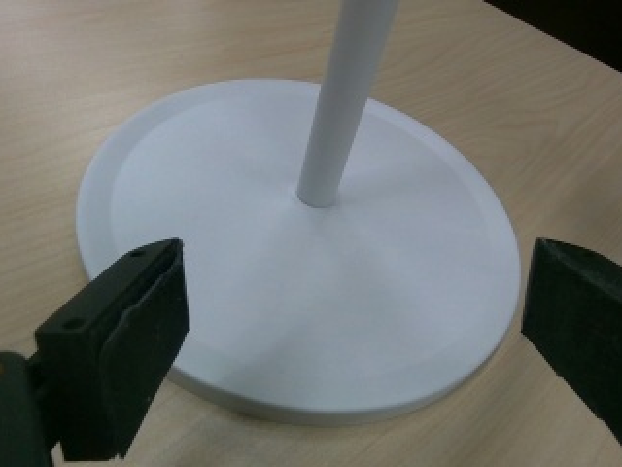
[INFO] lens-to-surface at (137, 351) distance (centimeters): 7
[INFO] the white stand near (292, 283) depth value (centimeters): 17
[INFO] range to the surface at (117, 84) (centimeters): 26
